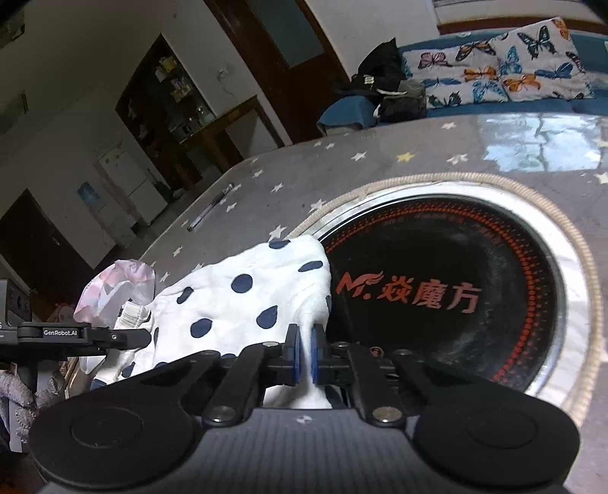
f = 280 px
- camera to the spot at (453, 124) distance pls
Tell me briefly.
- The z-distance from the camera to the spot at (453, 124) is 34.4 cm.
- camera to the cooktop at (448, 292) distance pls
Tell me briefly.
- The z-distance from the camera to the cooktop at (448, 292) is 18.0 cm.
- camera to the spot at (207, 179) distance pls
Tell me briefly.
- The z-distance from the camera to the spot at (207, 179) is 408.5 cm.
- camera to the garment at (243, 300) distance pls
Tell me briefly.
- The z-distance from the camera to the garment at (243, 300) is 20.3 cm.
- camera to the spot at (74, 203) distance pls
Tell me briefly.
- The z-distance from the camera to the spot at (74, 203) is 341.4 cm.
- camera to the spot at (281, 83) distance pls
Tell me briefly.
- The z-distance from the camera to the spot at (281, 83) is 230.6 cm.
